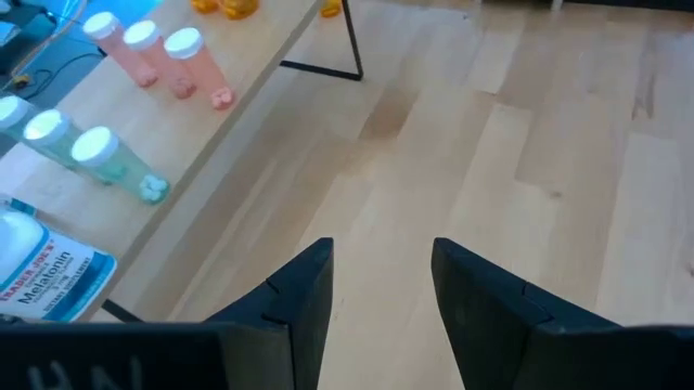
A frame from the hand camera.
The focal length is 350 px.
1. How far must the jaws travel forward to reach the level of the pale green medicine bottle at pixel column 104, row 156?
Estimated 11.2cm.
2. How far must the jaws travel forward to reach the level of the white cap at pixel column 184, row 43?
Estimated 17.3cm.
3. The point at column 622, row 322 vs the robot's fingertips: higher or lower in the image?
In the image, the point at column 622, row 322 appears lower than the robot's fingertips.
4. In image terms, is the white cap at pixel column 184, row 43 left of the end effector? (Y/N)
Y
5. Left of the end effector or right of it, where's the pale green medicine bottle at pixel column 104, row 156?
Hmm, left.
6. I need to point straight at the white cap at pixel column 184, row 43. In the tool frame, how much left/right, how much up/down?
Go 12.8cm to the left and 7.4cm up.
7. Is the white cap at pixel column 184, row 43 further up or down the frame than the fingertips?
In the frame, the white cap at pixel column 184, row 43 appears further up.
